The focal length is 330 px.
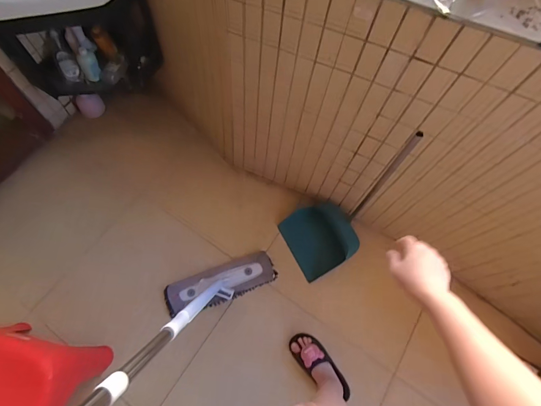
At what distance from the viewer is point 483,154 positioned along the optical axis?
0.83 meters

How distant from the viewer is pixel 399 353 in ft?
3.85

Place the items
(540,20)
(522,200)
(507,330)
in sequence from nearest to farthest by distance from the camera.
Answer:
(540,20) → (522,200) → (507,330)

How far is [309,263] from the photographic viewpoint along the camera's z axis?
127.3cm

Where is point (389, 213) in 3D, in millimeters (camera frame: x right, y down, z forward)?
(415, 30, 1209)

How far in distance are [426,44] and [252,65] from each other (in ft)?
1.49

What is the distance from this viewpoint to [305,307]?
1.24 metres

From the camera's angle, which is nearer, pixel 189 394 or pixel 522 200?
pixel 522 200

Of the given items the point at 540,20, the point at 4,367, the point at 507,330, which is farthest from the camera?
the point at 507,330

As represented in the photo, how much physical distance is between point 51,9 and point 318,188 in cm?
111.9

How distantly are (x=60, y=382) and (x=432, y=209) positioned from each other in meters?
1.20

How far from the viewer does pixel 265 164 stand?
1347mm

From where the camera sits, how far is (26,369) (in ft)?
3.56

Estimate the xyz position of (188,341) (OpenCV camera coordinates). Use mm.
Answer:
(-289, 473, 1139)

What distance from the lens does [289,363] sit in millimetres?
1186

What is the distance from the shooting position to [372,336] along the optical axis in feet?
3.96

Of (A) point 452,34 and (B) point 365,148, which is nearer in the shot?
(A) point 452,34

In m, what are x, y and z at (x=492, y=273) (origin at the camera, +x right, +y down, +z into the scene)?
(0.703, 0.219, 1.144)

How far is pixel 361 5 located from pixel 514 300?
1064mm

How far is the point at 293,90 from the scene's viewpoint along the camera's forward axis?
929 millimetres

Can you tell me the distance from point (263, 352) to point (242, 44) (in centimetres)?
101.2

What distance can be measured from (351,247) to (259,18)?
84.0cm
